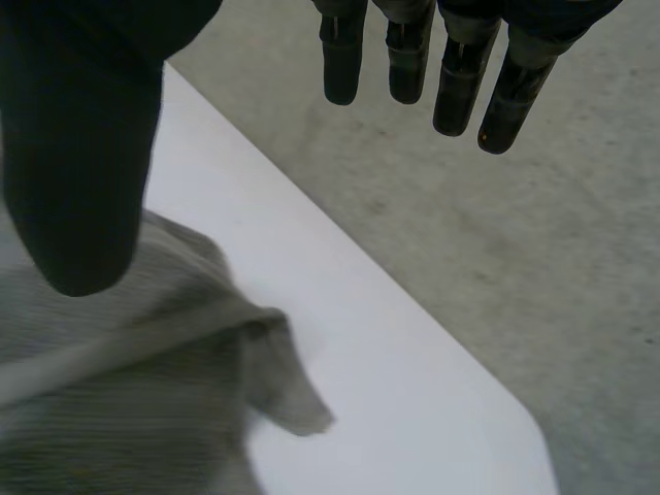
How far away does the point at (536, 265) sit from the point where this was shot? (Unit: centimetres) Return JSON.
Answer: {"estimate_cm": 62.8}
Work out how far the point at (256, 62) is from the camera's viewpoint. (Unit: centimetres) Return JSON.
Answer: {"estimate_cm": 70.8}
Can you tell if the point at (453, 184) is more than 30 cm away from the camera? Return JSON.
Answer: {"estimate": true}
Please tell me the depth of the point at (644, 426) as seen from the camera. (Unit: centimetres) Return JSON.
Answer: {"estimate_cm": 62.6}
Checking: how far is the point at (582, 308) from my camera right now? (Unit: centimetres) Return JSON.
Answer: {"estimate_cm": 62.0}
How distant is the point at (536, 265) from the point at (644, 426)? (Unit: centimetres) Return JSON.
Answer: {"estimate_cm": 30.0}
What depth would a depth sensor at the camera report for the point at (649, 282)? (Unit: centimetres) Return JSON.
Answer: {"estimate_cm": 58.3}
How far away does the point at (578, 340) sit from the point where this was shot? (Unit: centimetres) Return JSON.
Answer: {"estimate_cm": 63.1}
